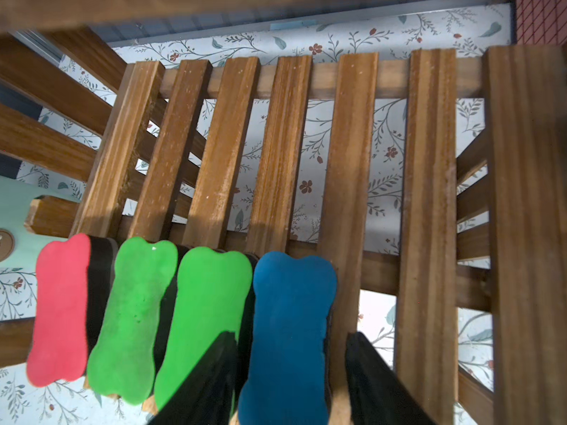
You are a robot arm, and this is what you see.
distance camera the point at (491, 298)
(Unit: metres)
About 0.106 metres.
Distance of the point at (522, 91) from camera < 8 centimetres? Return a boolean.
false
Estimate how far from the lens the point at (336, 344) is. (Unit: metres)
About 0.115 metres.
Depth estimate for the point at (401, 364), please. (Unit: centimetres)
Maybe 10.5 centimetres.
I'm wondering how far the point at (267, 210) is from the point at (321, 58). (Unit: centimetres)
Straight line: 28.6 centimetres.
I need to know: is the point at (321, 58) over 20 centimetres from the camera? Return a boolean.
true
